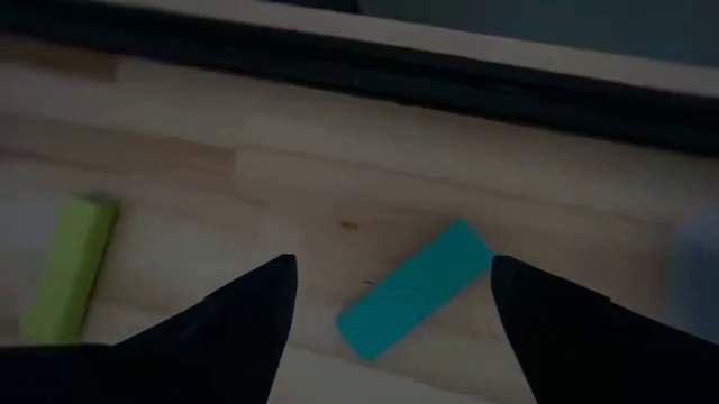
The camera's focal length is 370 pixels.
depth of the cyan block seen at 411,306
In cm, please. The camera's distance to the cyan block seen at 411,306 comes out to 16.4 centimeters.
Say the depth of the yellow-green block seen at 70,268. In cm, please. The distance from the camera to the yellow-green block seen at 70,268 is 18.3 centimeters.
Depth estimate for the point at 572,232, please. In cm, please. From the viewpoint of this photo, the point at 572,232 is 17.1 centimeters away.
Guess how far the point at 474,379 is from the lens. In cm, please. In camera coordinates, the point at 474,379 has a depth of 17.3 centimeters.
